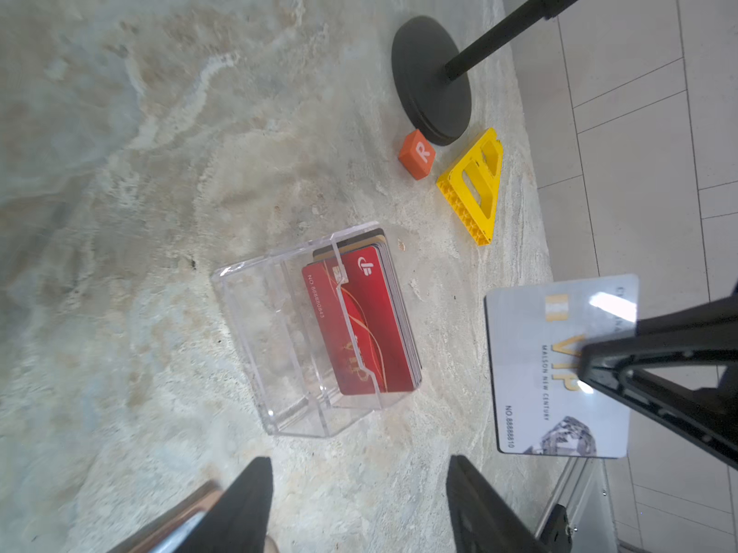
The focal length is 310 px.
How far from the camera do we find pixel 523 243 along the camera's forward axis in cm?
47.0

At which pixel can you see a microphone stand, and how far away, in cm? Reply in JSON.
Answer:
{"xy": [431, 79], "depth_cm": 33.3}

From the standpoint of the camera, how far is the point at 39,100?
0.469 ft

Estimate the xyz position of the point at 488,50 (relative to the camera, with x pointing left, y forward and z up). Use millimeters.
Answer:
(-118, 321, 210)

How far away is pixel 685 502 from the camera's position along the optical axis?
21.31 inches

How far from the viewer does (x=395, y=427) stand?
0.269 meters

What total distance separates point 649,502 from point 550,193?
57.8 cm

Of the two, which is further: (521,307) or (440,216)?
(440,216)

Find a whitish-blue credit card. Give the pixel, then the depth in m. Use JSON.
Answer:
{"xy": [560, 364], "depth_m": 0.160}

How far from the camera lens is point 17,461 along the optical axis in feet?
0.409

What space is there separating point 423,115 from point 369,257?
0.204m

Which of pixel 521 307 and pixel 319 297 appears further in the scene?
pixel 319 297

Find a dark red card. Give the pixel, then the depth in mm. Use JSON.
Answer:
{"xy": [362, 325], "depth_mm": 193}

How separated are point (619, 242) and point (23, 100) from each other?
2.285ft

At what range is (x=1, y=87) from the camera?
0.135 meters

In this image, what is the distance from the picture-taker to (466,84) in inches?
14.84

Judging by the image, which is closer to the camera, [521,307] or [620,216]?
[521,307]

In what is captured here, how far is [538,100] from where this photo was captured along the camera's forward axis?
0.567 m

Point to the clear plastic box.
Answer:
(277, 344)

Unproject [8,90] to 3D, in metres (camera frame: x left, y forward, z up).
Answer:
(0.159, 0.136, 0.077)

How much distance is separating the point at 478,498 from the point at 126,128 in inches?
8.52
